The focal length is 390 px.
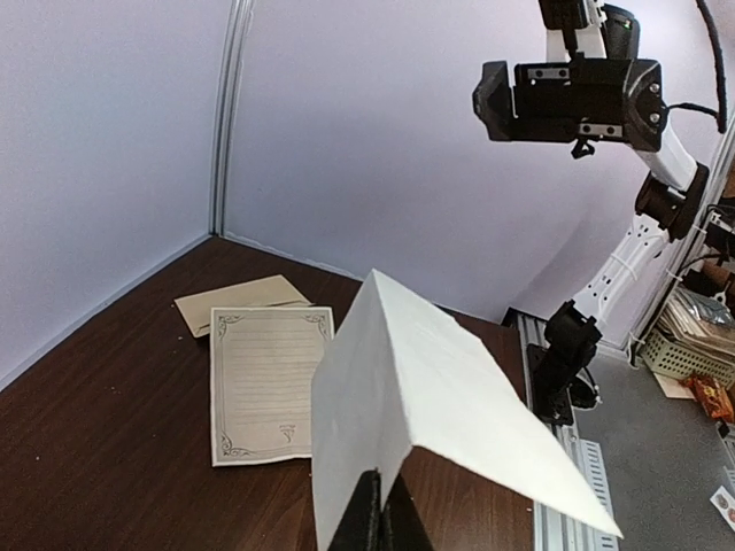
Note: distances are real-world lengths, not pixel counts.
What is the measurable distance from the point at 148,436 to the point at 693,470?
2.755 feet

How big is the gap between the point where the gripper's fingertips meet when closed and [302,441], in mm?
371

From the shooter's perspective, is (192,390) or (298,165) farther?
(298,165)

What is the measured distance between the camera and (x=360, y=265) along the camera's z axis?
0.83 metres

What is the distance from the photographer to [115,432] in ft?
1.20

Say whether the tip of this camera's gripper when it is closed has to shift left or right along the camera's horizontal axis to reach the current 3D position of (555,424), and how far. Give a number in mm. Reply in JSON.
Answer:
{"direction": "right", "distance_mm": 275}

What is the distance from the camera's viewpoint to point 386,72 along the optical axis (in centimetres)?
64.7

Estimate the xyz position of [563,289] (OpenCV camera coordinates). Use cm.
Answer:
(38.6, 0.5, 74.3)

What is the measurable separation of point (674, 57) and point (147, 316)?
3.405ft

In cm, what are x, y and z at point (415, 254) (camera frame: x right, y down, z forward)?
(7.7, -6.8, 79.1)

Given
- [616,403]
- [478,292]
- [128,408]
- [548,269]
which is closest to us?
[128,408]

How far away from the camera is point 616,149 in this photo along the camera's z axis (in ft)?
1.96

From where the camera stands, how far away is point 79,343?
455 millimetres

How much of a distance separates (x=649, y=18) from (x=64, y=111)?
0.96 metres

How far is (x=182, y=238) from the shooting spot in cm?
75.6

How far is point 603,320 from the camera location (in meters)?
0.52

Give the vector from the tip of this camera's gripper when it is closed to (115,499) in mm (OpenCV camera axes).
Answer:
(-275, 169, 205)

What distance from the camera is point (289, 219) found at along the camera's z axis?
0.83 metres

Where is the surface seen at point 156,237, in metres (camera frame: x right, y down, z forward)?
(-0.433, -0.099, 0.670)

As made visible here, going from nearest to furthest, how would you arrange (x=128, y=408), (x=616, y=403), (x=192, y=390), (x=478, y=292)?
(x=128, y=408), (x=192, y=390), (x=616, y=403), (x=478, y=292)

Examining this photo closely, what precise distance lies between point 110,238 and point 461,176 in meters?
0.64

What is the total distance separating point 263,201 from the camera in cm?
82.6

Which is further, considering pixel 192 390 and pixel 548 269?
pixel 548 269

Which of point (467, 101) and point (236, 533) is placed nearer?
point (236, 533)

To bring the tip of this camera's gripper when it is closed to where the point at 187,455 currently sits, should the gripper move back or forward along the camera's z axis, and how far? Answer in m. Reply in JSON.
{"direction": "forward", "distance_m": 0.281}

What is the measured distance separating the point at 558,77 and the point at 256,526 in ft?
1.60

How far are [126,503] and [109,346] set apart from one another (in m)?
0.26
